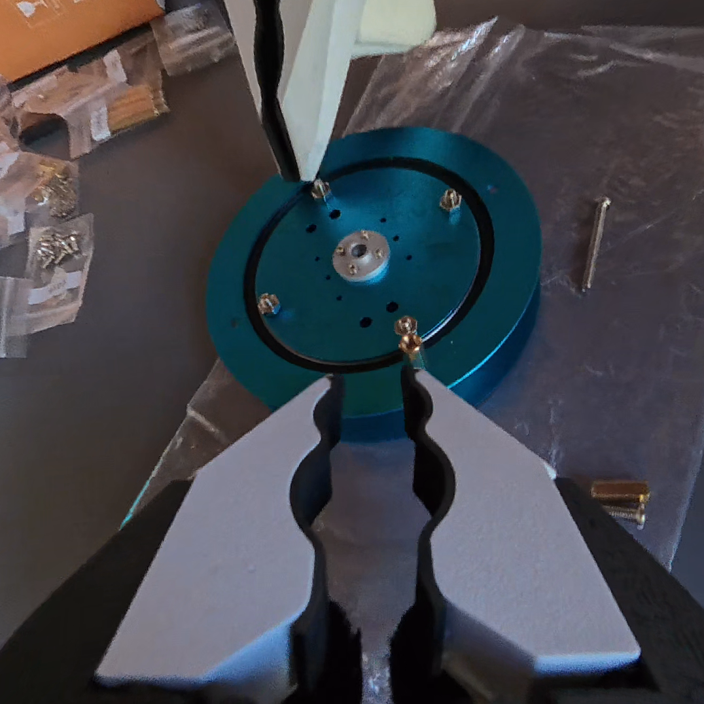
### Tell me how far into the scene the spot at pixel (172, 420) sits, measured from the camera.
21.2 centimetres

### Need depth of the spot at pixel (55, 145) from the camera.
32.8 centimetres

### Can you see whether the spot at pixel (610, 11) or the spot at pixel (533, 430) is farther from the camera?
The spot at pixel (610, 11)

